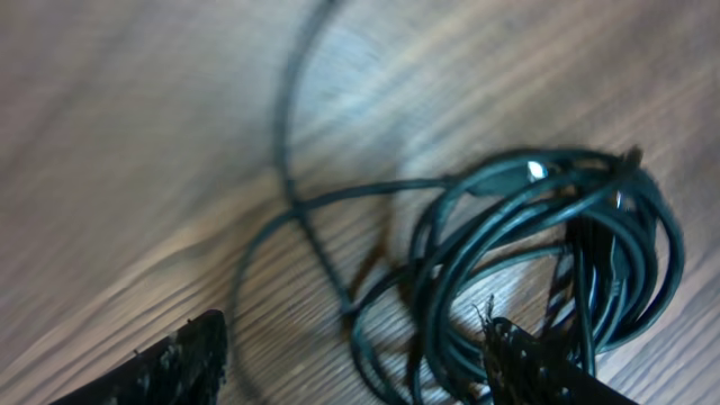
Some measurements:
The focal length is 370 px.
How far does the surface at (525,378) lie from the point of view of this shot? Round it.
Answer:
about 3 inches
How far do you reckon the surface at (61,90) is from the surface at (433,294)? Round it.
Answer:
about 7 inches
What's the length of the vector from the surface at (340,56) to the surface at (169,177)? Round it.
Answer:
about 4 inches
does the camera sit more than 13 inches from the surface at (340,56)
Answer:
nope
So how far away from us is the surface at (510,89) in this picture? Round it.
Answer:
about 6 inches
Estimate how far from the lens the surface at (169,177) is. Round it.
Answer:
about 6 inches
Let me know the depth of the surface at (379,348). Round it.
Answer:
about 7 inches
